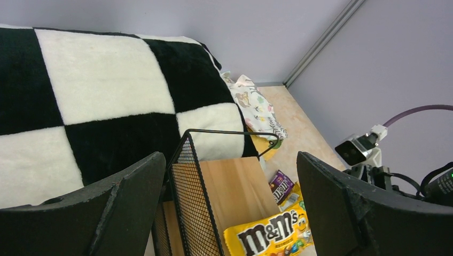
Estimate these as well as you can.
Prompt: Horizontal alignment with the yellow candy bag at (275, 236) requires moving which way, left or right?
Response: Right.

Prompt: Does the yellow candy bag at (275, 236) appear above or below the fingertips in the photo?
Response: Below.

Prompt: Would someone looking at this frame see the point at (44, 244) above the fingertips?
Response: No.

